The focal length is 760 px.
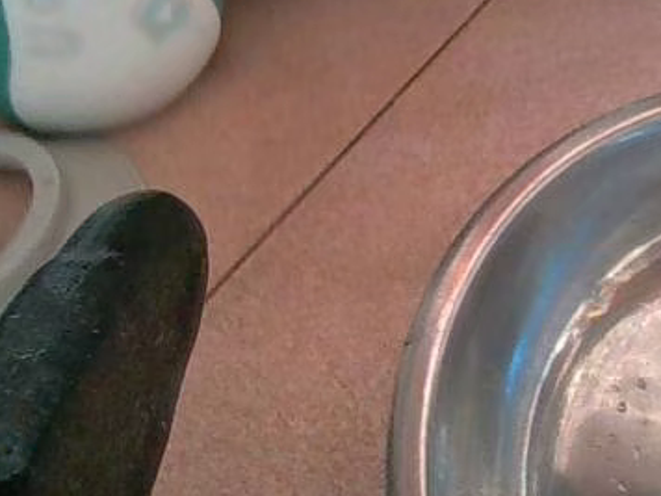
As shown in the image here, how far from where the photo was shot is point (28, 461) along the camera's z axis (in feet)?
0.194

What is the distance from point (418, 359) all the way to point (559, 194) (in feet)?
0.146

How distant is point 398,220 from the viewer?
0.580 ft

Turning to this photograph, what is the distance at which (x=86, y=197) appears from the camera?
0.188 m

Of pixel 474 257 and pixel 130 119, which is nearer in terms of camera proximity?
pixel 474 257

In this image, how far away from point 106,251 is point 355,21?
0.576ft

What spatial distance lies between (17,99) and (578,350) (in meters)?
0.149

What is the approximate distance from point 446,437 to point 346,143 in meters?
0.102

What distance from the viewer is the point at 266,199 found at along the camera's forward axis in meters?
0.187

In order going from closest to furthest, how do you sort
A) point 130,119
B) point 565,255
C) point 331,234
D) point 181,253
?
point 181,253 → point 565,255 → point 331,234 → point 130,119

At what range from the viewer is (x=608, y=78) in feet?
0.664

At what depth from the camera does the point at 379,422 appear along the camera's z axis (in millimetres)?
140

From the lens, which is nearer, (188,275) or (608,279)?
(188,275)

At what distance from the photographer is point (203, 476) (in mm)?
139

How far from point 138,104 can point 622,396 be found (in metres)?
0.142

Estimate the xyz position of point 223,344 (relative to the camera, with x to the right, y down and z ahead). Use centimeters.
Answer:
(-2.2, 2.0, 15.8)

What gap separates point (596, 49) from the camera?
213 millimetres

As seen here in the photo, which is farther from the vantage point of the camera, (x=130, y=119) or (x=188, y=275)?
(x=130, y=119)

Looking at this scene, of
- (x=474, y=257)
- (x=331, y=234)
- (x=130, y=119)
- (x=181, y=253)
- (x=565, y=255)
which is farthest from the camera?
(x=130, y=119)

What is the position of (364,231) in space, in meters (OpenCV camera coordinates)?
(0.008, -0.004, 0.176)

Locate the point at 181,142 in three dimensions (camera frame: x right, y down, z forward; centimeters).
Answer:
(-4.1, -2.9, 20.5)

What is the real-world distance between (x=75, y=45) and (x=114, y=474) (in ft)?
0.451

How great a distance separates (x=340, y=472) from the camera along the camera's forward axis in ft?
0.443
